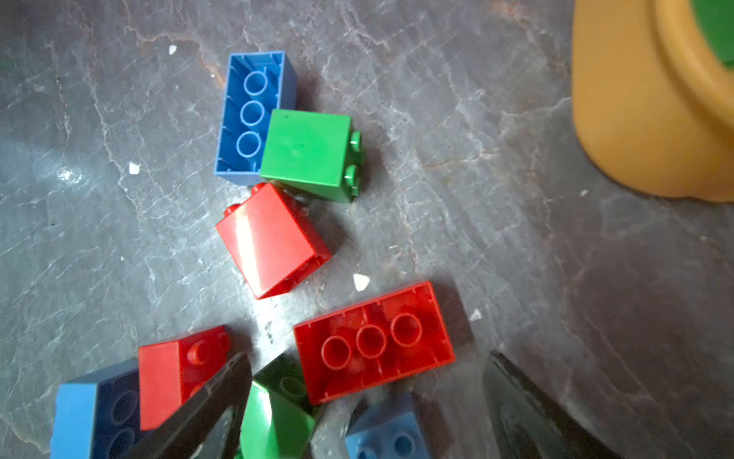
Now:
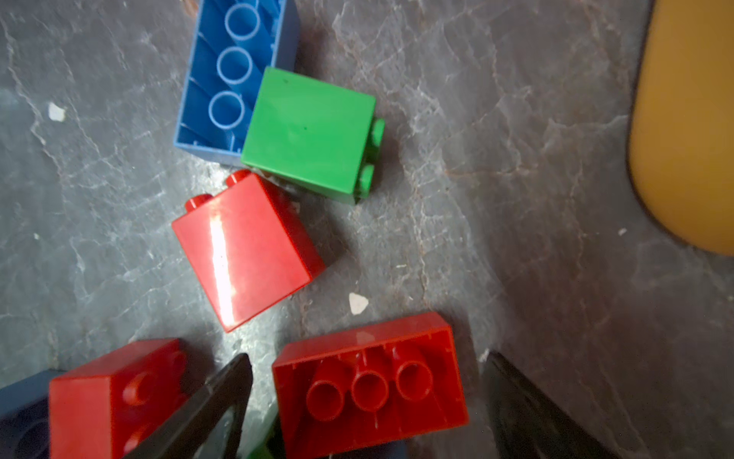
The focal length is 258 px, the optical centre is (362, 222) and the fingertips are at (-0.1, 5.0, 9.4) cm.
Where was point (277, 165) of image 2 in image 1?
[285, 174]
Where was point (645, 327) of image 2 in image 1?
[622, 275]
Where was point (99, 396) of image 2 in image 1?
[172, 356]
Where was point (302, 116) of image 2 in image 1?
[299, 138]
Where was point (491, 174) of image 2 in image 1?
[459, 163]
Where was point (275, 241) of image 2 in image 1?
[288, 229]
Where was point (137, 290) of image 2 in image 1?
[192, 290]
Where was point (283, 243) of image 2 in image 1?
[295, 231]
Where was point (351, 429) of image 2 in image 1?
[359, 375]
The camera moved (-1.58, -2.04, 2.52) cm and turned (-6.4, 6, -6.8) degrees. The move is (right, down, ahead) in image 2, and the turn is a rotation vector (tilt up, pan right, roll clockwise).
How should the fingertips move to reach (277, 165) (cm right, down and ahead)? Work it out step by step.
Match in image 1: (285, 174)
Lens distortion: small
With the camera's turn undone = (285, 174) rotated by (6.4, -6, 6.8) degrees = (260, 130)
Disparity in y = 130 - 165 = -35 px
Pixels from centre = 130 - 222 = -92 px
Depth = (focal length · move down - pixels from centre · move ahead) / disparity = (258 · (-2.04) - (-92) · 2.52) / (-35) = (-526.32 - (-231.84)) / (-35) = -294.48 / (-35) = 8.4 cm
Right of the camera = (x - centre x) · depth / focal length = (277 - 362) · 8.4 / 258 = -2.8 cm
Down from the camera = (y - centre y) · depth / focal length = (165 - 222) · 8.4 / 258 = -1.9 cm
Offset = (right, down, depth) - fingertips = (-2.8, -1.9, 8.4) - (-0.1, 5.0, 9.4) = (-2.7, -6.9, -1.0) cm
Between the fingers? no
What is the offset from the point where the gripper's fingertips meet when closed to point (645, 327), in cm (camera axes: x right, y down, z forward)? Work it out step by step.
Match in image 1: (622, 275)
Lens distortion: small
With the camera's turn undone = (622, 275) rotated by (6.4, -6, 6.8) degrees = (563, 268)
Disparity in x = 563 - 645 = -82 px
Pixels from centre = 563 - 362 = 201 px
Depth = (focal length · move right - pixels from centre · move ahead) / disparity = (258 · (-1.58) - 201 · 2.52) / (-82) = (-407.64 - 506.52) / (-82) = -914.16 / (-82) = 11.1 cm
Right of the camera ≈ 12.2 cm
Down from the camera ≈ 4.3 cm
Offset = (right, down, depth) - fingertips = (12.2, 4.3, 11.1) - (-0.1, 5.0, 9.4) = (12.3, -0.7, 1.7) cm
Between the fingers? no
